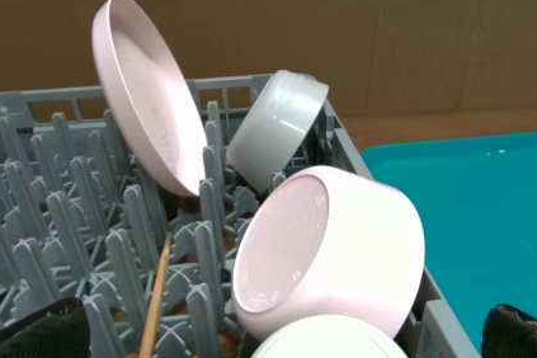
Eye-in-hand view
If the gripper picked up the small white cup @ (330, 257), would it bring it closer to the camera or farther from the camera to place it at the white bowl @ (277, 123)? farther
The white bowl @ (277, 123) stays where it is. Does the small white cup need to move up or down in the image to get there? up
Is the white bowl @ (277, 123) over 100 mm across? No.
